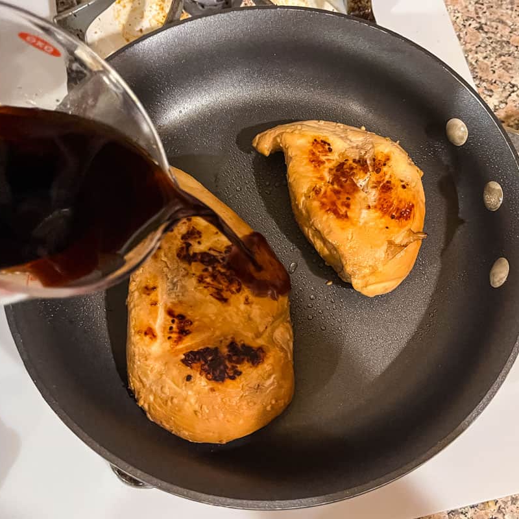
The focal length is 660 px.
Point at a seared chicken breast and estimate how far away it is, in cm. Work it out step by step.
Location: (208, 334)
Edge pixels: (187, 175), (220, 441)
Size in pixels = sqrt((220 - 187)**2 + (441 - 175)**2) = 268 px
Actual size ~ 14.9 cm
Distance = focal length * actual size / size in pixels = 660 * 14.9 / 268 = 36.7 cm
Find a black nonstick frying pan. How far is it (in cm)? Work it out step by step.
Location: (338, 331)
Edge pixels: (249, 506), (377, 27)
Size in pixels = sqrt((377 - 249)**2 + (506 - 27)**2) = 496 px
Actual size ~ 31.2 cm
Distance = focal length * actual size / size in pixels = 660 * 31.2 / 496 = 41.5 cm
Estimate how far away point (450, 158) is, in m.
0.44
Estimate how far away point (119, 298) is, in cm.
40.8
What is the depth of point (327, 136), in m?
0.40
